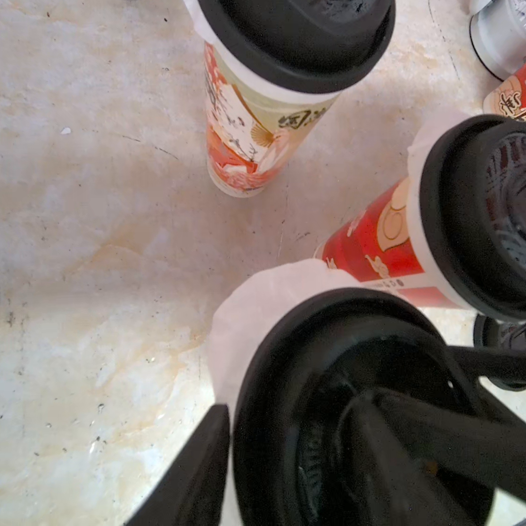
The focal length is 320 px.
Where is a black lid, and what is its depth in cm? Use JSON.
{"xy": [300, 18], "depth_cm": 11.1}
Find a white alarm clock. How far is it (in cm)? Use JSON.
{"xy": [517, 18], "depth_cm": 39.8}
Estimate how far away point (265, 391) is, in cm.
9.1
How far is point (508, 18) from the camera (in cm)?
40.0
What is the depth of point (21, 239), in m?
0.231
